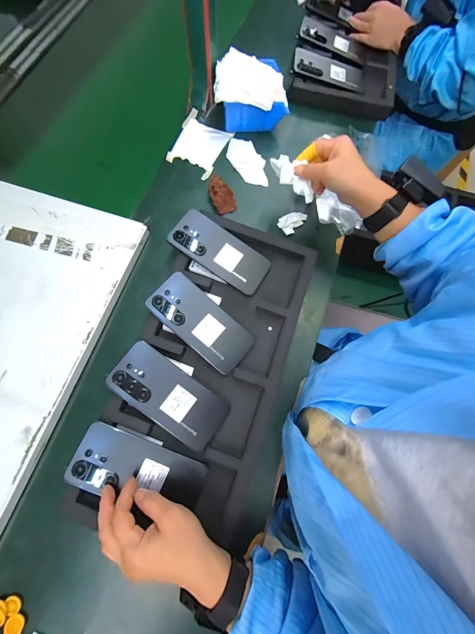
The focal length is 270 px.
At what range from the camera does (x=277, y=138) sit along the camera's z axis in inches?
23.30

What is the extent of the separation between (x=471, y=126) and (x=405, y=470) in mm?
1027

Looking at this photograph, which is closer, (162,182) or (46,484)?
(46,484)

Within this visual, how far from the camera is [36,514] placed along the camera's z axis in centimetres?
35.9

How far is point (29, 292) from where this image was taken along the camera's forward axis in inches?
17.29

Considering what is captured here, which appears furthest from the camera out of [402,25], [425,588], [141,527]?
[402,25]

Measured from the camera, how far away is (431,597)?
0.496ft

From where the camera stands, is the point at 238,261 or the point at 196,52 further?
the point at 196,52

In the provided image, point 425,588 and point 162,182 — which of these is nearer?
point 425,588

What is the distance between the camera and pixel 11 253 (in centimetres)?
45.8

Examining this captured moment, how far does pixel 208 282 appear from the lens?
0.44m

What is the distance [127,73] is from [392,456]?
1.65 meters

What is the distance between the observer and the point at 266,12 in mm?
708

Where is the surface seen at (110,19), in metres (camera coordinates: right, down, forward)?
(-0.483, -1.134, 1.032)

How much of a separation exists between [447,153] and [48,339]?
1.14m

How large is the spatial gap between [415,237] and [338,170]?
14.0cm

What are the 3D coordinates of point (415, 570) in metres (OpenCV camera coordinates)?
(0.106, 0.151, 0.161)

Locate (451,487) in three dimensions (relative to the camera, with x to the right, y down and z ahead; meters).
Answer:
(0.142, 0.113, 0.179)

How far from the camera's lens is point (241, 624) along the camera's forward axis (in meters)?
0.26

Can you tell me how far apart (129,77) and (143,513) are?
5.273 feet

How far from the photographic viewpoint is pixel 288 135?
594 mm

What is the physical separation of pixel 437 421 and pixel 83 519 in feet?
1.33

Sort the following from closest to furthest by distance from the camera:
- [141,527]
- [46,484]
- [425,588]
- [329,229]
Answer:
[425,588] < [141,527] < [46,484] < [329,229]
